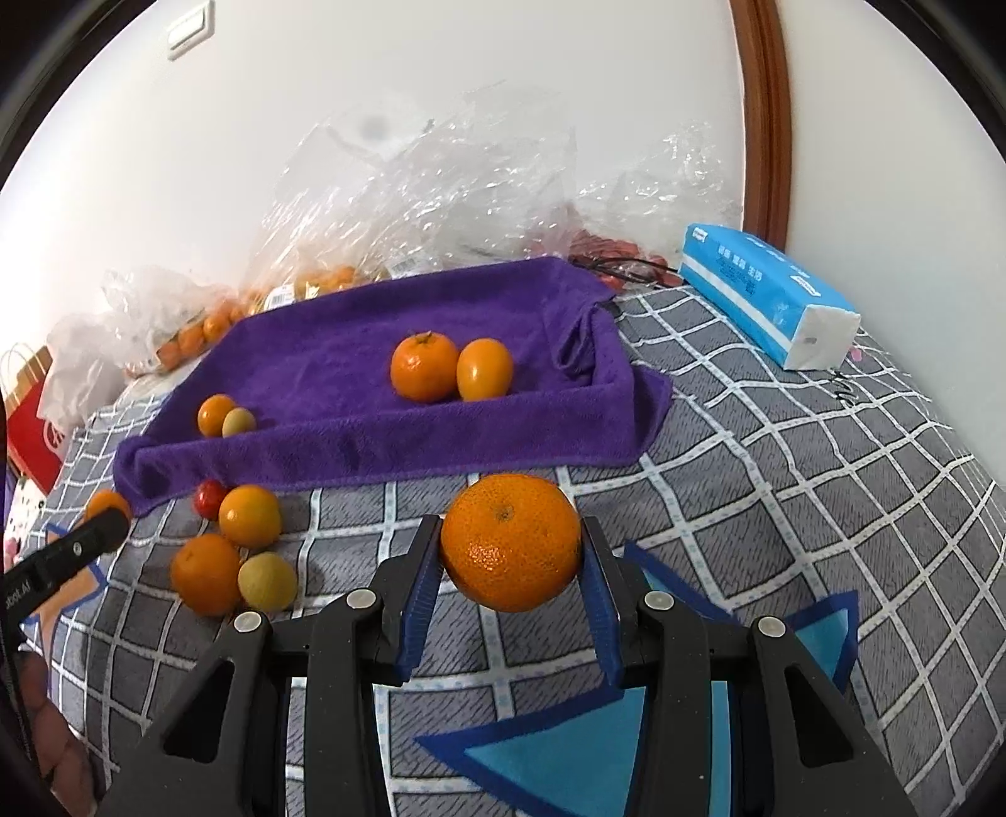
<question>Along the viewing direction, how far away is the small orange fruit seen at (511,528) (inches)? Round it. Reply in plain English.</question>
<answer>The distance between the lens and the small orange fruit seen at (511,528) is 4 inches.</answer>
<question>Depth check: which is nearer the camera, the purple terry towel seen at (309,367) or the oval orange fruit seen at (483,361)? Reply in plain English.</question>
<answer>For the purple terry towel seen at (309,367) versus the oval orange fruit seen at (483,361), closer to the camera is the oval orange fruit.</answer>
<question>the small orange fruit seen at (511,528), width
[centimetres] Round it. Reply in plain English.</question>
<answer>To fit around the small orange fruit seen at (511,528), the fingers should spread 4 centimetres.</answer>
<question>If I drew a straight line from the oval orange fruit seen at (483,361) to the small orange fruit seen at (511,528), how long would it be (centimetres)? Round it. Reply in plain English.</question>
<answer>The Euclidean distance from the oval orange fruit seen at (483,361) to the small orange fruit seen at (511,528) measures 12 centimetres.</answer>
